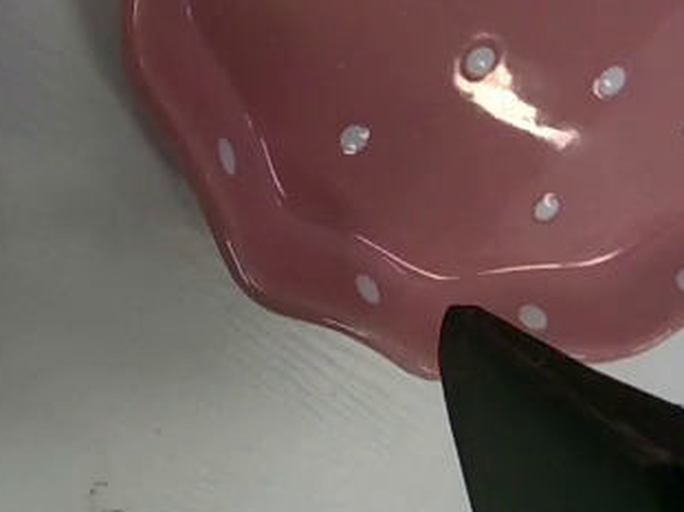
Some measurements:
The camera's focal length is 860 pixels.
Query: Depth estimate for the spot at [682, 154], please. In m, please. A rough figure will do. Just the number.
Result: 0.20
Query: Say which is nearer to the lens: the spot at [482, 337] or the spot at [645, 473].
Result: spot at [645, 473]
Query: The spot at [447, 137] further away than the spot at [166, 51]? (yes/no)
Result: Yes
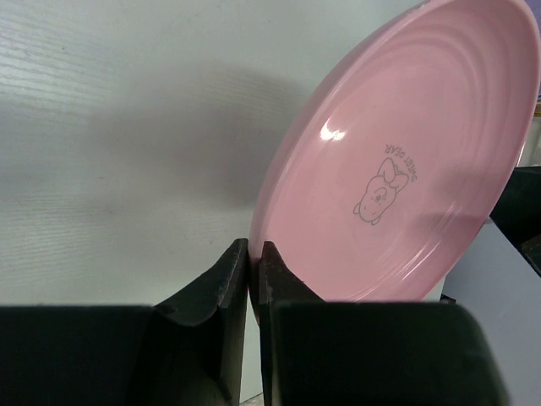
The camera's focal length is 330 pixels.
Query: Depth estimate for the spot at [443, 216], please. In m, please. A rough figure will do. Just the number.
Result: 0.23
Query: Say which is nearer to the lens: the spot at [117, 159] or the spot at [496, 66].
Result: spot at [496, 66]
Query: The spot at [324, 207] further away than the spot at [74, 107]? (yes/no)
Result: No
